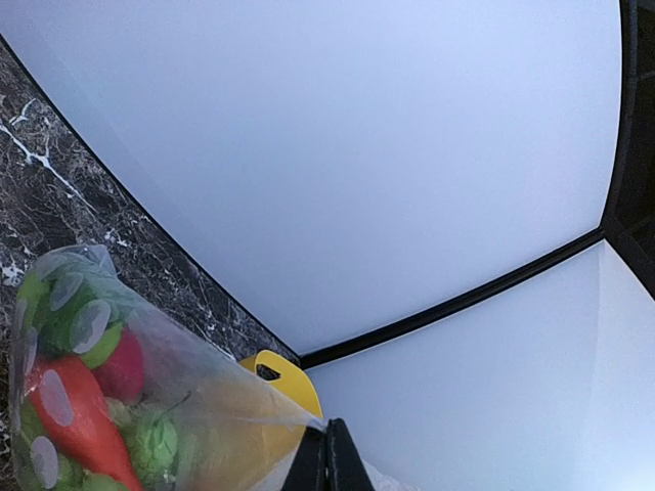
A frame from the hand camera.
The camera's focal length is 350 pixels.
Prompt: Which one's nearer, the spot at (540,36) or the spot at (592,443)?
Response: the spot at (540,36)

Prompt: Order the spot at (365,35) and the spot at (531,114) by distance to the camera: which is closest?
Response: the spot at (365,35)

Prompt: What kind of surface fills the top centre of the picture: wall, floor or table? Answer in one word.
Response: wall

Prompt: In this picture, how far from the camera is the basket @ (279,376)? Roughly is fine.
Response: 56 cm

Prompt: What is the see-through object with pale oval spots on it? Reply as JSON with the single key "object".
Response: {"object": "plastic bag"}

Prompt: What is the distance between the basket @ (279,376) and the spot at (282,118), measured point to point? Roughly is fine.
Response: 41 cm

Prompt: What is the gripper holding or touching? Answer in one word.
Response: bag

